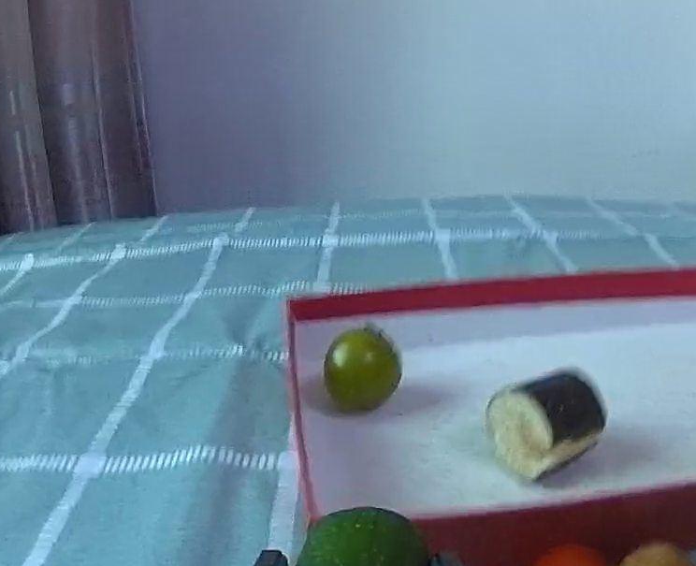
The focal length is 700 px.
How much distance separates the camera from point (658, 284) in inches?
14.9
How far away does point (501, 532) sit from the point where this was shot in inches?
7.3
I need the actual distance from point (501, 532) to point (591, 237), not the on-screen one. Measure in inches.
17.2
From point (658, 284), how far is point (434, 405) in inches?
6.6
Measure the straight-line distance from point (94, 22) to point (84, 561). Measure in inches.
50.3
Of point (94, 22) and point (434, 405), which sits deeper in the scene?
point (94, 22)
